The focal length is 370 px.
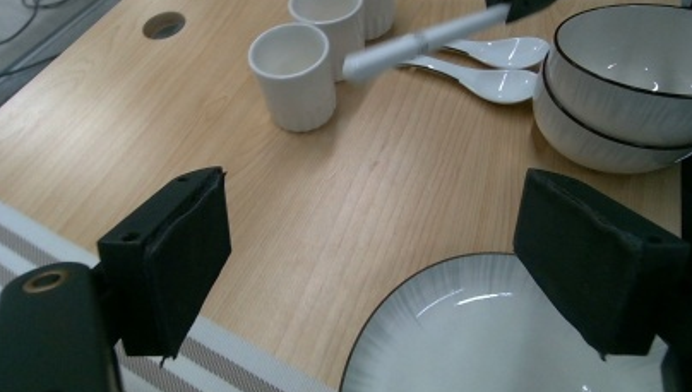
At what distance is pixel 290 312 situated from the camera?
0.818ft

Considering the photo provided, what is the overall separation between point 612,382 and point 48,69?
0.559 metres

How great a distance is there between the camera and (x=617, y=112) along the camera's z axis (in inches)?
8.31

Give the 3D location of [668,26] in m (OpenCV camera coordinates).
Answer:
(0.221, -0.116, 0.250)

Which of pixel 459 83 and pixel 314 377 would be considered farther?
pixel 459 83

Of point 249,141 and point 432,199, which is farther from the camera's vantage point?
point 249,141

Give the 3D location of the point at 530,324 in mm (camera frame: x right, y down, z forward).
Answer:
(110, 77, 220)

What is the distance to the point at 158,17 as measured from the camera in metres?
0.430

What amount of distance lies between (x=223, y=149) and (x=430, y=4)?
10.75 inches

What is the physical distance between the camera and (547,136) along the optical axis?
0.882 feet

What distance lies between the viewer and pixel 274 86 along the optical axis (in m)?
0.273

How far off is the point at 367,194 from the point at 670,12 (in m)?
0.241

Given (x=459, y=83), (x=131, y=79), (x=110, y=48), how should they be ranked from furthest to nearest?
(x=110, y=48) → (x=131, y=79) → (x=459, y=83)

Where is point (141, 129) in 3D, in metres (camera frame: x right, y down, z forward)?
(-0.189, -0.062, 0.342)

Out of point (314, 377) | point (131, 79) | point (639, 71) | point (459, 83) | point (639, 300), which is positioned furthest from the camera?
point (131, 79)

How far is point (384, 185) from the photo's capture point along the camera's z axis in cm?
29.2

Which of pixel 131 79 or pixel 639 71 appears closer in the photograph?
pixel 639 71

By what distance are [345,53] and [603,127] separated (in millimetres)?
202

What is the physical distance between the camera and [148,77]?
1.235 ft

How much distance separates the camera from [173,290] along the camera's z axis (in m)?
0.074

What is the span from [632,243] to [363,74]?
0.303 feet

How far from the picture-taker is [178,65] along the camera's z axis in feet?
1.253

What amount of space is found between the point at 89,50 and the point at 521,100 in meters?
0.447
